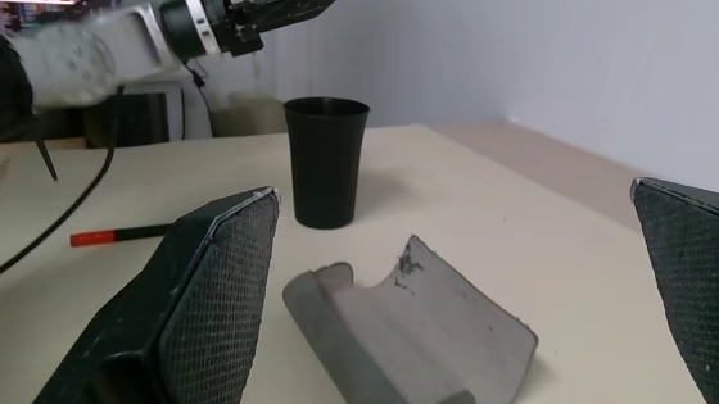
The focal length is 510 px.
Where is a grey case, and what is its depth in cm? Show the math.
Location: (411, 350)
Edge pixels: (336, 385), (481, 292)
Apparent size = sqrt((481 - 336)^2 + (385 - 292)^2) = 172 px
Real size: about 11.2 cm
Depth = focal length * real size / apparent size = 510 * 11.2 / 172 = 33.2 cm
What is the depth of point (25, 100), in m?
0.350
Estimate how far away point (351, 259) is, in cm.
44.1
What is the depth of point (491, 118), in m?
0.979
